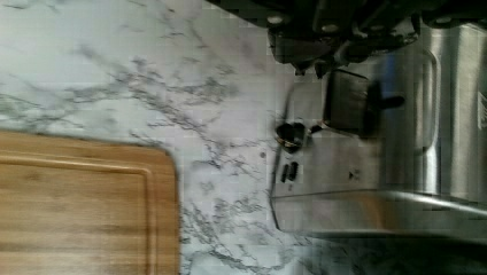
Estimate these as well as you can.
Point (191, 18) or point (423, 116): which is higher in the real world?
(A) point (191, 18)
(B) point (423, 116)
B
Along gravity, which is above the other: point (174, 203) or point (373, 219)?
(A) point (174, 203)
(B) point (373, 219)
B
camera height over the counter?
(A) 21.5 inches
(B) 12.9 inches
B
